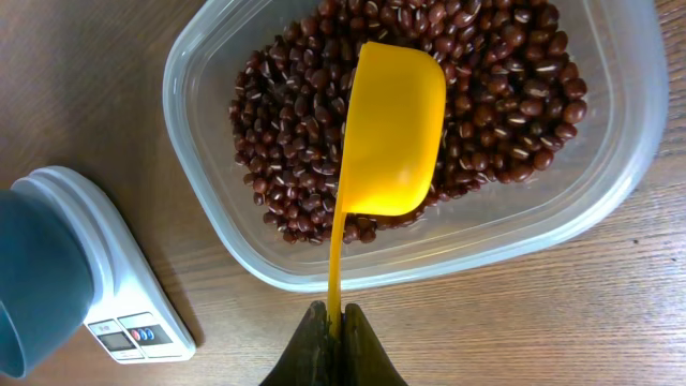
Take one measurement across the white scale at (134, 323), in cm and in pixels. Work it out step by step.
Real span: about 21.8 cm
Edge pixels: (42, 168), (155, 361)
Apparent span = sqrt((155 - 42)^2 + (361 - 168)^2) = 224 px
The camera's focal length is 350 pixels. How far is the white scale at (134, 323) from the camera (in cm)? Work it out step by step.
Distance from the camera = focal length * real span / apparent span = 350 * 21.8 / 224 = 34.1 cm
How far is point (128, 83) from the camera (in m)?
0.265
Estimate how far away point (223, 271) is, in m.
0.286
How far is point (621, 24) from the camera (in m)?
0.077
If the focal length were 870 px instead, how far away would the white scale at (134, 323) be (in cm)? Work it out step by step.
Distance from the camera = focal length * real span / apparent span = 870 * 21.8 / 224 = 84.7 cm
